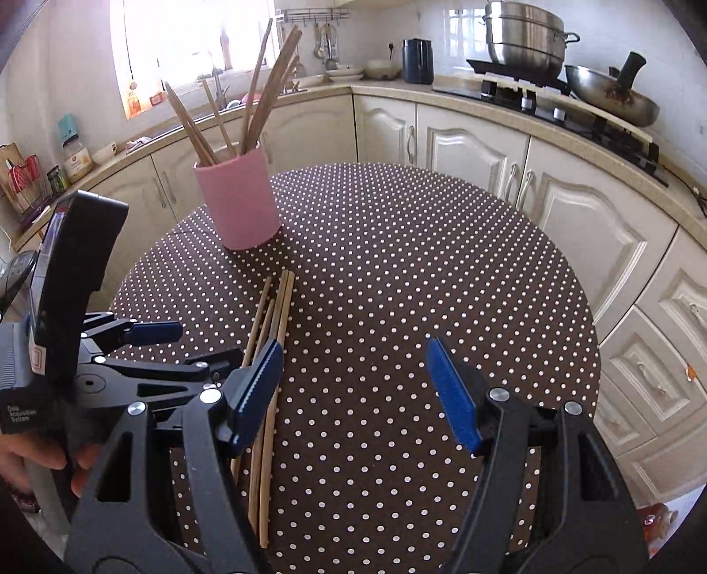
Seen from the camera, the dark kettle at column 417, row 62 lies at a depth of 880 mm.
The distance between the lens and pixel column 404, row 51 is 882 mm.
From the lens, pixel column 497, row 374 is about 169 mm away.
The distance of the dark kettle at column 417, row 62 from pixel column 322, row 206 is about 1015 mm.
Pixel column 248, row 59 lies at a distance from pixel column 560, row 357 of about 1800 mm.
